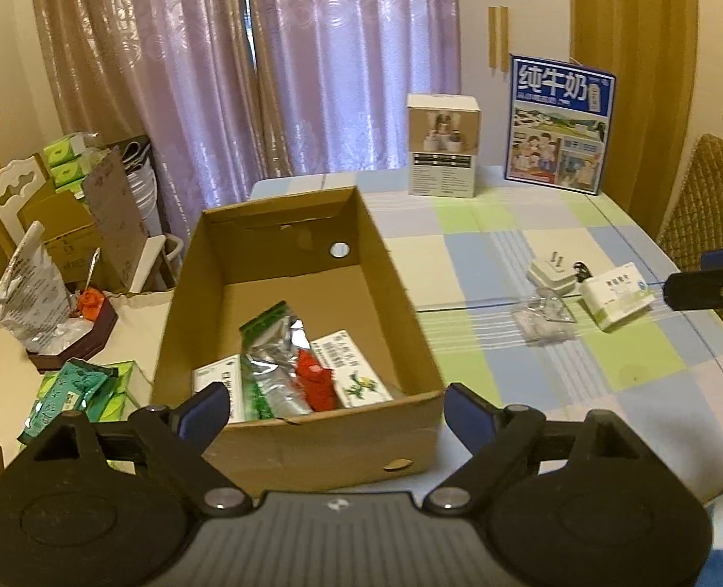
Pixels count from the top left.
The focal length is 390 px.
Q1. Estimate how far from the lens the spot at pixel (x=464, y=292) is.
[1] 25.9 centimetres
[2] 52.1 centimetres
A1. [2] 52.1 centimetres

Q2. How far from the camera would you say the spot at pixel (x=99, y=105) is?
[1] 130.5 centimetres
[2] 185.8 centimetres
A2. [1] 130.5 centimetres

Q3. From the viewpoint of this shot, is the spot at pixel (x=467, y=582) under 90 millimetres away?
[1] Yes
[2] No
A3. [1] Yes

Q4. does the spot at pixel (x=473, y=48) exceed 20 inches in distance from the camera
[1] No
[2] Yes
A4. [2] Yes

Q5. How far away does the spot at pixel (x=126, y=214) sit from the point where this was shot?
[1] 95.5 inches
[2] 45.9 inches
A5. [2] 45.9 inches

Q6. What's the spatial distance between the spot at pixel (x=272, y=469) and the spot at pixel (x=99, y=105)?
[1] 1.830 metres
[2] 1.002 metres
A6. [1] 1.830 metres

